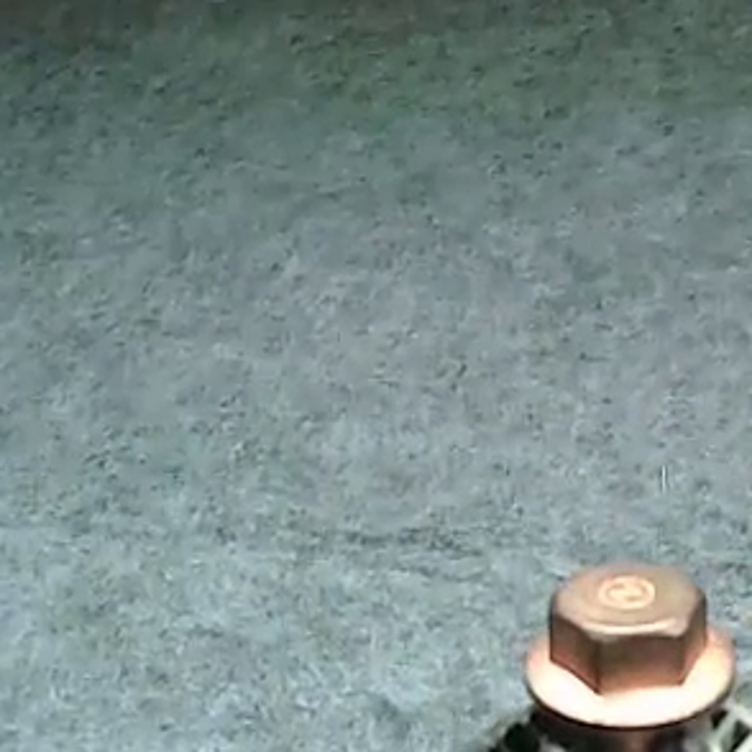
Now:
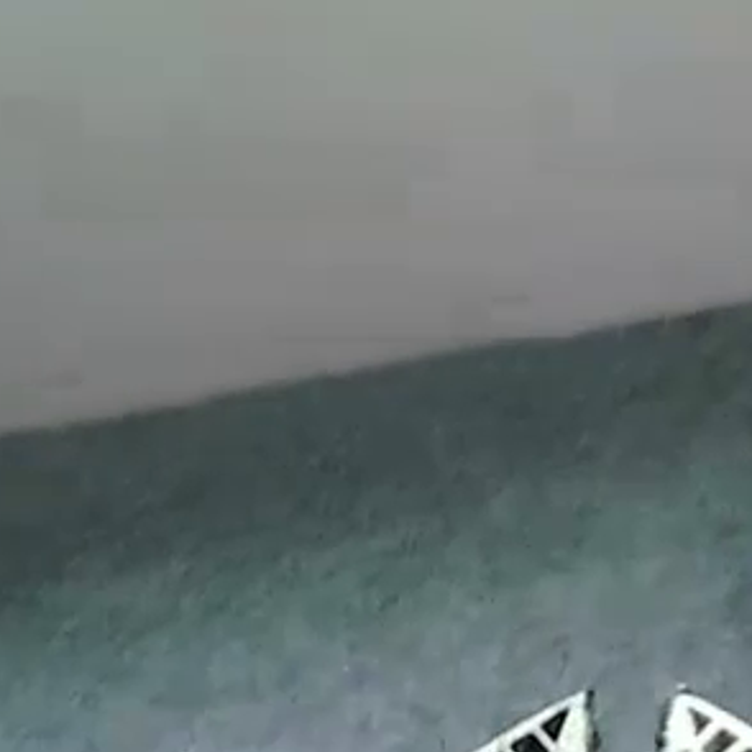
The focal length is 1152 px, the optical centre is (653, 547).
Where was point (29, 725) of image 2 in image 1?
[111, 197]
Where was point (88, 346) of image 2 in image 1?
out of view
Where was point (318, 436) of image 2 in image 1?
out of view
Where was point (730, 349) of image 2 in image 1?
out of view
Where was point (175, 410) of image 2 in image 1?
out of view
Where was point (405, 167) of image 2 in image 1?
out of view
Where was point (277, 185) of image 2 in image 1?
out of view
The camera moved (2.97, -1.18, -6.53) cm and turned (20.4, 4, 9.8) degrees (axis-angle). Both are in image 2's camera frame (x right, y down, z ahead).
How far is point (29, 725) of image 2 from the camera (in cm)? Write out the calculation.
In image 1: (111, 197)
Lens distortion: small
With the camera's turn undone = (111, 197) rotated by (-20.4, -4, -9.8) degrees = (9, 715)
Shift in x = 9 - 29 = -20 px
Pixels from centre = 9 - 653 = -644 px
Depth = (focal length * move right - pixels from centre * move ahead) / shift = (1152 * 2.97 - (-644) * (-6.53)) / (-20) = (3421.44 - 4205.32) / (-20) = -783.88 / (-20) = 39.2 cm
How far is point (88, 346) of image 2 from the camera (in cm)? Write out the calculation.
In image 1: out of view, so can't triangulate
Depth by eye: about 51.1 cm
